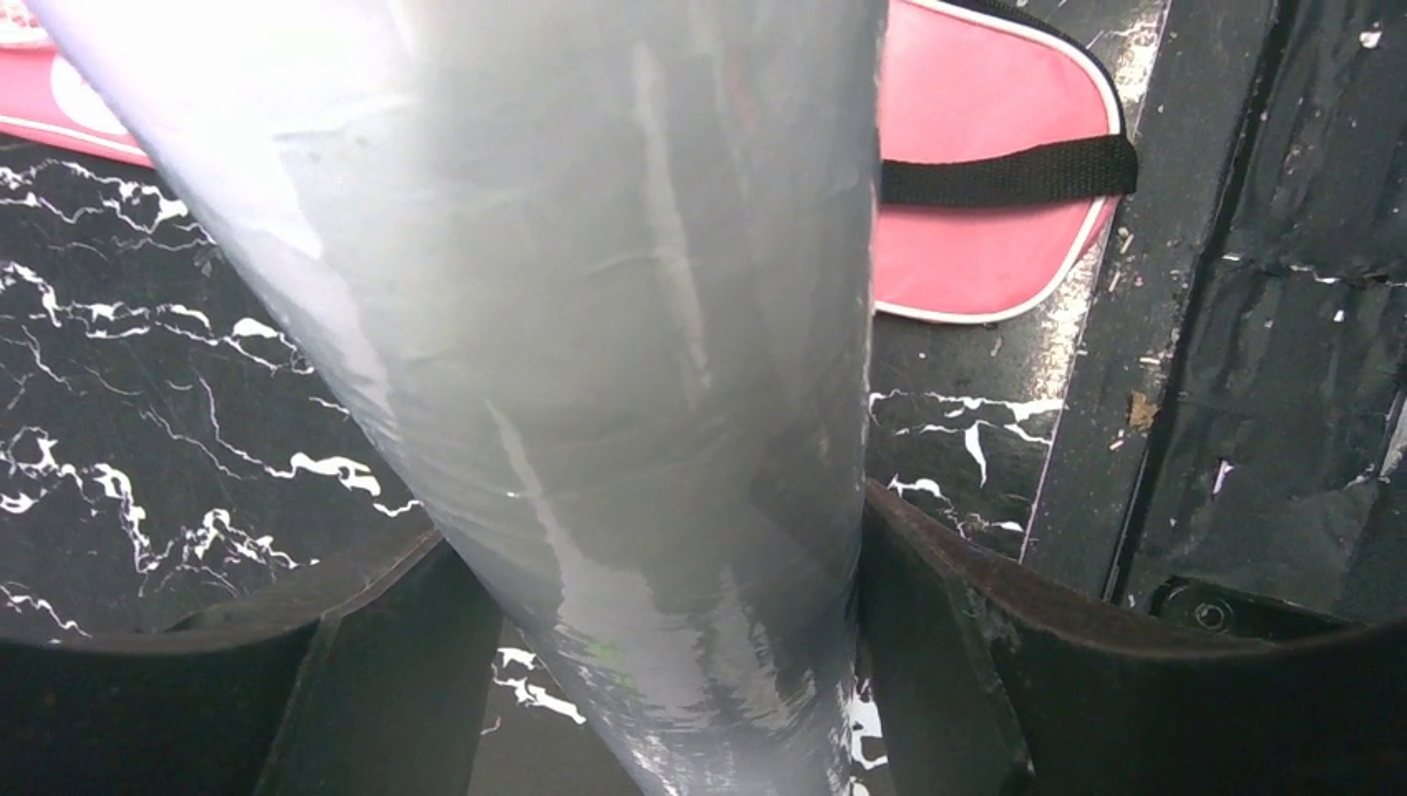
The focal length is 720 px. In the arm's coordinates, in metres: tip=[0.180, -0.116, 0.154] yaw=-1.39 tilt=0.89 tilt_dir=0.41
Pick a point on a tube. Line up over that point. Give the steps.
Tube: pixel (530, 194)
Going straight down, the gripper lands at: (679, 490)
Offset right in the picture ≈ 0.016 m (measured in the arm's xy plane; from this camera angle, the point appears left of the landing spot)
Offset up in the picture ≈ 0.035 m
Picture right, in the arm's axes = (cos(yaw), sin(yaw)) = (cos(-1.39), sin(-1.39)) = (0.180, -0.984)
Picture up, in the arm's axes = (-sin(yaw), cos(yaw)) = (0.984, 0.180)
Move = offset right × picture right + offset up × picture up = 0.016 × (0.180, -0.984) + 0.035 × (0.984, 0.180) = (0.037, -0.009) m
New position = tip + move = (0.180, -0.116) + (0.037, -0.009) = (0.217, -0.125) m
Length of the move = √(0.037² + (-0.009)²) = 0.038 m
Already lined up (within 0.02 m)? 0.038 ≥ 0.02, so no
